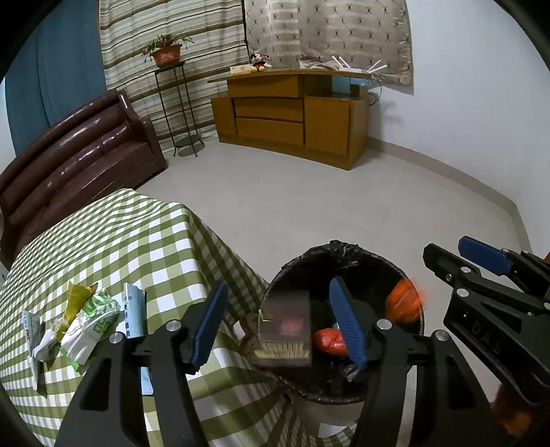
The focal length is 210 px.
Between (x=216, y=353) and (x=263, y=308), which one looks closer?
(x=216, y=353)

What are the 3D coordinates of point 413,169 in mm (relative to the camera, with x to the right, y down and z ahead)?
(1028, -473, 1319)

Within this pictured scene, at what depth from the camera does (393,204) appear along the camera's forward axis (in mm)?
1049

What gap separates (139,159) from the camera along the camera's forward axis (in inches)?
54.51

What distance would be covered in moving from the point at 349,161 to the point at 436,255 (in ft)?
4.233

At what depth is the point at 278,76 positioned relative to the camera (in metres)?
1.063

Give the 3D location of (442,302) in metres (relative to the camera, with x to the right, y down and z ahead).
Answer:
(0.662, 0.285, 0.621)

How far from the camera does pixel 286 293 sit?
280 millimetres

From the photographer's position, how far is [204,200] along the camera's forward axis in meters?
1.224

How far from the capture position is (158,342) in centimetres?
6.0

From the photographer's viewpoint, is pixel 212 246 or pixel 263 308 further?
pixel 212 246

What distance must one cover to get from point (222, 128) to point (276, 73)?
2.792 feet

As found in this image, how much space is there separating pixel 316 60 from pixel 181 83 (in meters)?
1.219

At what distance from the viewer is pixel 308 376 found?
0.752ft

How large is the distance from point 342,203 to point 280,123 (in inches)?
29.19

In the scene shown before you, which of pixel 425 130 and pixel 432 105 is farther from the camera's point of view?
pixel 425 130

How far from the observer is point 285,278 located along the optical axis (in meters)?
0.281

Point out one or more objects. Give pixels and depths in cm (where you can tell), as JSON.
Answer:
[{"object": "plant stand", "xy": [185, 141], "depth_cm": 176.9}, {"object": "red bag", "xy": [330, 340], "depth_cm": 24.7}, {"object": "black liner", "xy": [344, 248], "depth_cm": 28.8}, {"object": "brown leather sofa", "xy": [76, 144]}, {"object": "blurred orange plastic bag", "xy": [404, 304]}, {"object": "wooden cabinet", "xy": [292, 117], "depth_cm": 126.5}]
